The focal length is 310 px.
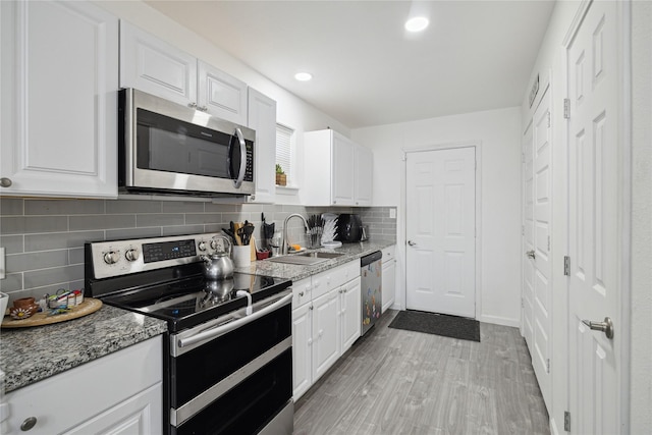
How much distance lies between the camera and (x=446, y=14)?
1.91 metres

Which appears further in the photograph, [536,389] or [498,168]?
[498,168]

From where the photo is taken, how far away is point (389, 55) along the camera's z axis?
2.41 meters

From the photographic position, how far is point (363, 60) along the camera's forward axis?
2.50 meters

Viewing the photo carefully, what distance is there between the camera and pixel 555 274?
1820mm

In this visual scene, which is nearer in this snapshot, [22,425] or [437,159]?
[22,425]

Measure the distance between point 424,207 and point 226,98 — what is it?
2.97 m

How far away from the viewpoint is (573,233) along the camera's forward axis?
4.93ft

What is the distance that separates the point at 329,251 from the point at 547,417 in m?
2.08

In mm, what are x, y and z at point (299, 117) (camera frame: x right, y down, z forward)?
(-288, -1065, 3346)

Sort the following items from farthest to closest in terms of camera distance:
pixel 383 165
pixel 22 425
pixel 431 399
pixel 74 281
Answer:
pixel 383 165, pixel 431 399, pixel 74 281, pixel 22 425

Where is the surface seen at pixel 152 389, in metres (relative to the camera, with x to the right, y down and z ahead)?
(-0.62, 0.61, 1.12)

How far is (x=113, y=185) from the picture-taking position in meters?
1.34

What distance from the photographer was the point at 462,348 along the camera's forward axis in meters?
3.05

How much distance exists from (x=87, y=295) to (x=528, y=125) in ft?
11.8

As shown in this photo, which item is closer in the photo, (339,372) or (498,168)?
(339,372)

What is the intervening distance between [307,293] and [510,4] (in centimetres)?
213

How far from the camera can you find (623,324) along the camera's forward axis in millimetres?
878

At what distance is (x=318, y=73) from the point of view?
9.01ft

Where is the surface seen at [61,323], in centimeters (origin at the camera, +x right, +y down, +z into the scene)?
(-96, 39, 114)

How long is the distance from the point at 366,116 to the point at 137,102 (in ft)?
9.97

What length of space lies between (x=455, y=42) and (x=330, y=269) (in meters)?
1.87

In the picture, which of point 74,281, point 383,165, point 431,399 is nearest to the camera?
point 74,281
